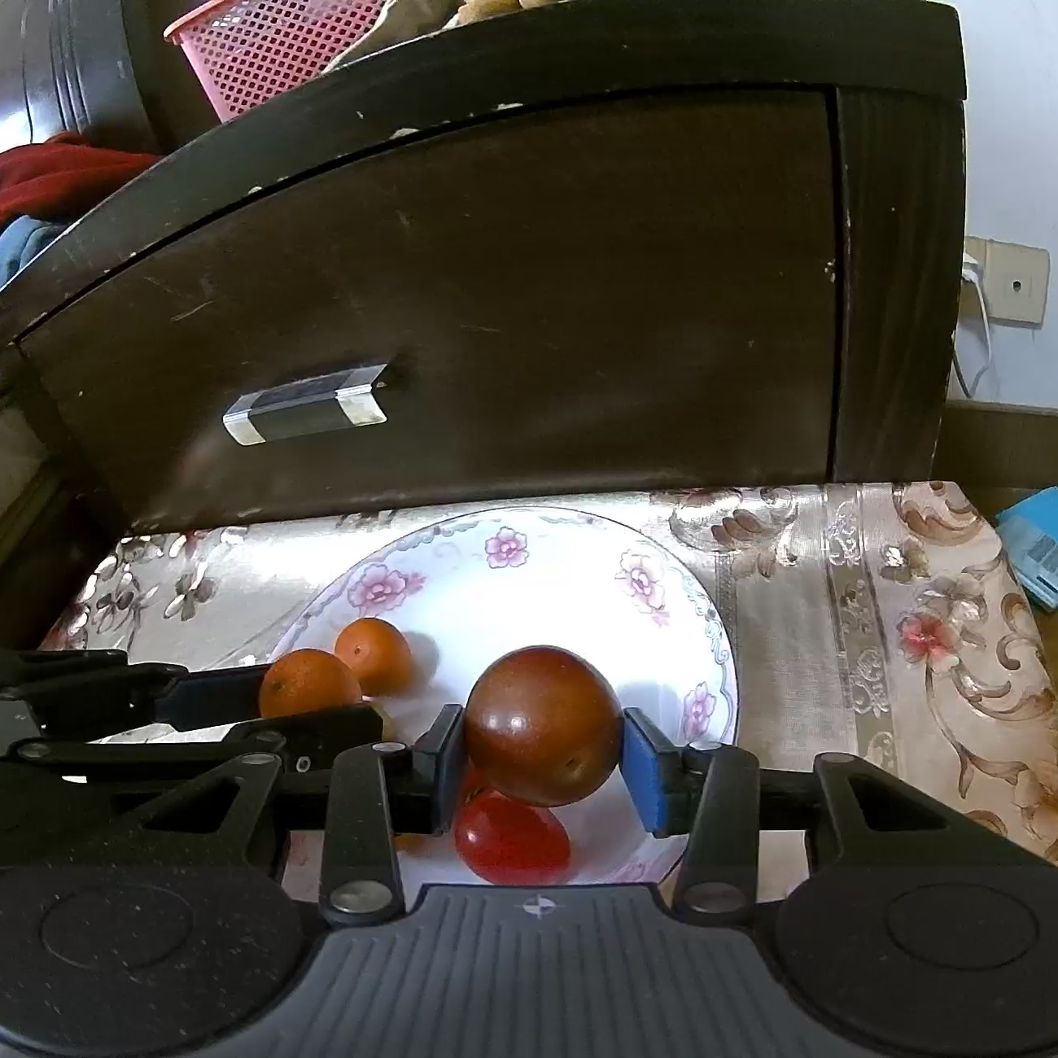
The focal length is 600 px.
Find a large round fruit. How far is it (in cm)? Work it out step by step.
Pixel: (541, 714)
Edges: (543, 646), (543, 805)
Apparent size = 805 - 646 = 159 px
Physical size ≈ 3.6 cm
Depth = focal length · physical size / apparent size = 600 · 3.6 / 159 = 13.6 cm
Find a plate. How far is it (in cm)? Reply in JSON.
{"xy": [474, 589], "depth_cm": 25.5}
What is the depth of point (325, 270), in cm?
21.2
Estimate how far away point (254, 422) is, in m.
0.256
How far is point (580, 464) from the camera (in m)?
0.262
